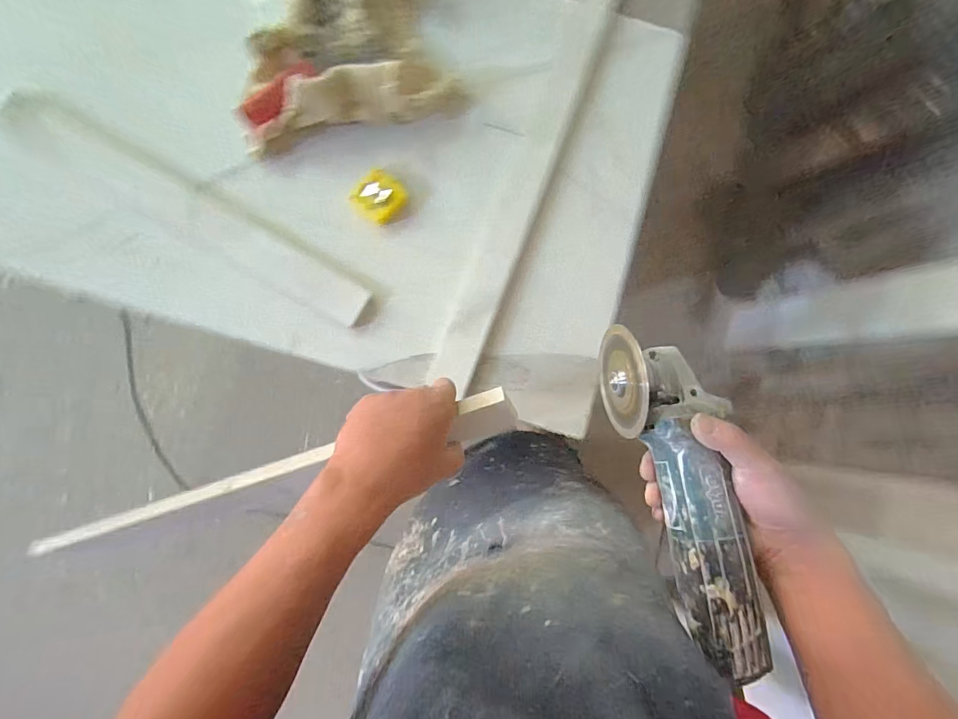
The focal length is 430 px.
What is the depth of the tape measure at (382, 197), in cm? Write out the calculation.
Opposite edges: (362, 178), (402, 212)
Actual span ≈ 6.7 cm
Span in the image = √((402 - 362)² + (212 - 178)²) = 52 px
Depth = focal length × actual span / span in the image = 430 × 6.7 / 52 = 55.4 cm
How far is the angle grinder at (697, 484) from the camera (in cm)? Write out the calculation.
Opposite edges: (619, 324), (754, 682)
Actual span ≈ 31.8 cm
Span in the image = √((754 - 619)² + (682 - 324)²) = 383 px
Depth = focal length × actual span / span in the image = 430 × 31.8 / 383 = 35.7 cm
